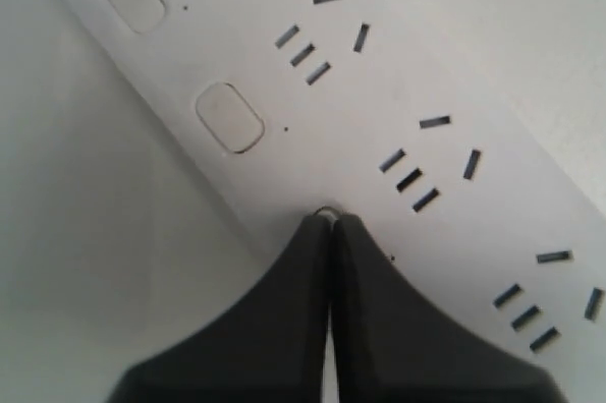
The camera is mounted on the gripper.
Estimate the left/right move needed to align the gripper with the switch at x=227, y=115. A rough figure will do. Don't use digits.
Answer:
left twenty-six millimetres
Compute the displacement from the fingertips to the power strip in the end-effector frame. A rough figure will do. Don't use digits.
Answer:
left twenty-one millimetres, up fifty-eight millimetres, forward thirty-one millimetres
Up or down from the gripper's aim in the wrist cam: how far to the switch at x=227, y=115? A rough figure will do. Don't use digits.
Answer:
up thirty-four millimetres
